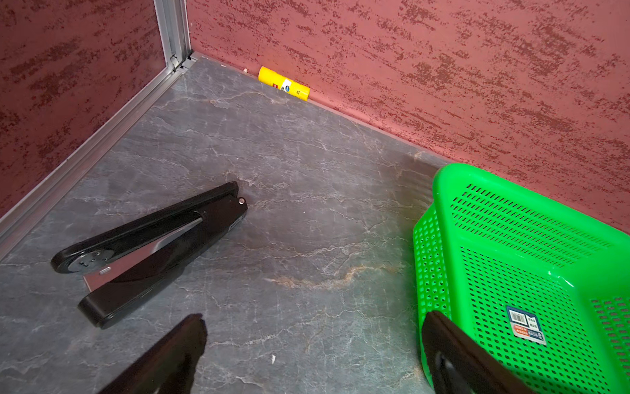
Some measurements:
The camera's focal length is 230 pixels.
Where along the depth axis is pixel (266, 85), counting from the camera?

About 408 mm from the camera.

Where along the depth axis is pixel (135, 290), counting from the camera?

About 179 mm from the camera.

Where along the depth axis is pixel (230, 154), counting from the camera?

About 308 mm from the camera.

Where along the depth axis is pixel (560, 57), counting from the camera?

About 337 mm from the camera.

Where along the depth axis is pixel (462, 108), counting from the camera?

About 422 mm from the camera.

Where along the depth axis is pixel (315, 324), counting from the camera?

About 234 mm from the camera.

